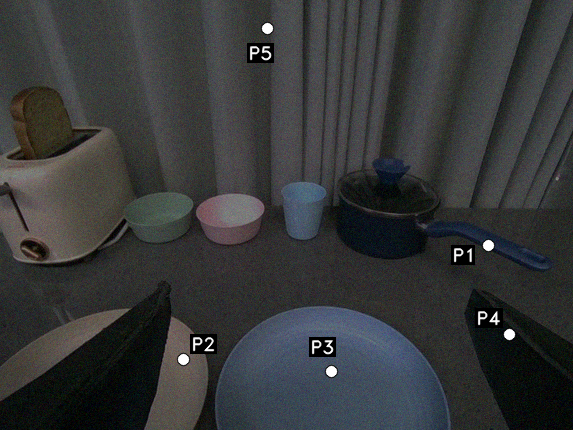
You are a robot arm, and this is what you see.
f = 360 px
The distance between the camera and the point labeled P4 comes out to 8 centimeters.
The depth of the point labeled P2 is 38 centimeters.
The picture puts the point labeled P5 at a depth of 58 centimeters.
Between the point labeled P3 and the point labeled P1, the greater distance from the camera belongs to the point labeled P1.
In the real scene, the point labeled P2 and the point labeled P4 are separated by 36 centimeters, point to point.
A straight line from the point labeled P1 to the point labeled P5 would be 47 centimeters long.
